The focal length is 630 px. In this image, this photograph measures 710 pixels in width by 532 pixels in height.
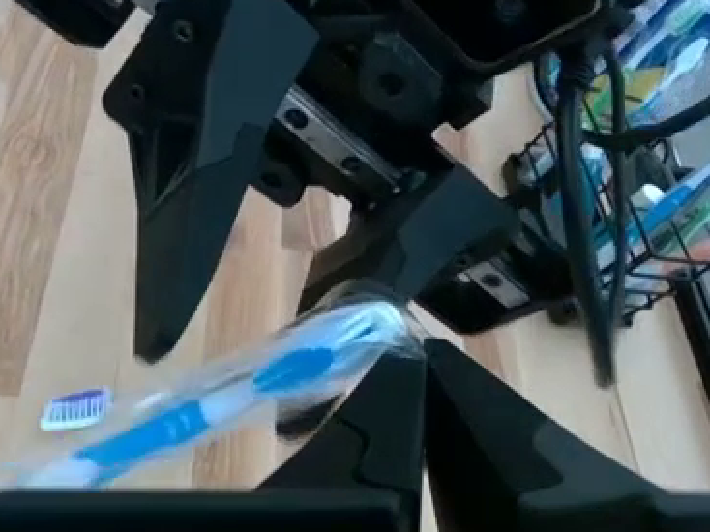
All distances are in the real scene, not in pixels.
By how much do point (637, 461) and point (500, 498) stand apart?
0.440 meters

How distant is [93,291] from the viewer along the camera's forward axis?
0.349 metres

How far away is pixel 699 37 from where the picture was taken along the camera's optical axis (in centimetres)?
49.5

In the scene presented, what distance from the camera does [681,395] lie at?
0.494 meters

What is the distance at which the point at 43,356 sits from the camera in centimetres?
32.2

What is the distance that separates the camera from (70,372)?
0.324m

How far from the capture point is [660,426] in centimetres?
46.8

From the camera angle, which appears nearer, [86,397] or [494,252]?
[494,252]

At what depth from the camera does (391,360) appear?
0.306 feet

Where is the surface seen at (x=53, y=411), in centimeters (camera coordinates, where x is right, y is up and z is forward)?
(-14.2, -6.8, 29.6)

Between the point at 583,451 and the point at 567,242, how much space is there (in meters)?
0.126

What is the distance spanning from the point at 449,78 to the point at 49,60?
34.6cm

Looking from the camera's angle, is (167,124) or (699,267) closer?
(167,124)

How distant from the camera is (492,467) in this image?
64 millimetres

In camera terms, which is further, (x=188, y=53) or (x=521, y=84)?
(x=521, y=84)

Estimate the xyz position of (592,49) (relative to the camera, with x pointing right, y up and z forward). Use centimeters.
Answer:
(6.0, 5.5, 15.6)

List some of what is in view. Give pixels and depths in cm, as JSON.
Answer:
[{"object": "wrapped toothbrush", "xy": [250, 387], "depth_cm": 10.8}]

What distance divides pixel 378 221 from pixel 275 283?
0.237 meters
